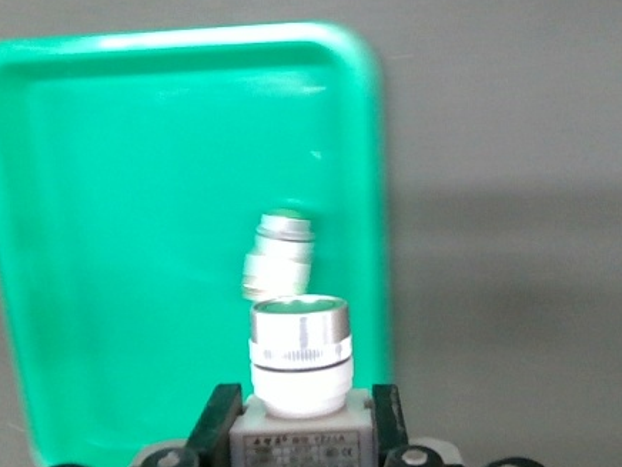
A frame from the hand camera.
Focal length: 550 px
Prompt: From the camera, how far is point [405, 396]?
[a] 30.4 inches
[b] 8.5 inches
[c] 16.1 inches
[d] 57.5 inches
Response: [c] 16.1 inches

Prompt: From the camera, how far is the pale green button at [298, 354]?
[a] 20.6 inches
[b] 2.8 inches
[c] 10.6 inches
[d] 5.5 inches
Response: [d] 5.5 inches

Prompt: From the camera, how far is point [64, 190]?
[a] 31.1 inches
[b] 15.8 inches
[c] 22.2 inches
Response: [b] 15.8 inches

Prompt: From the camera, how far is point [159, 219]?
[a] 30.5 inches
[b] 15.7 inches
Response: [b] 15.7 inches

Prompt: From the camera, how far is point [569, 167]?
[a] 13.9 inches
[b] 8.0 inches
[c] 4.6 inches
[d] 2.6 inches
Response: [a] 13.9 inches

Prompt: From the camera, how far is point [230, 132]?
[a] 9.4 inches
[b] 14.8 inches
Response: [b] 14.8 inches

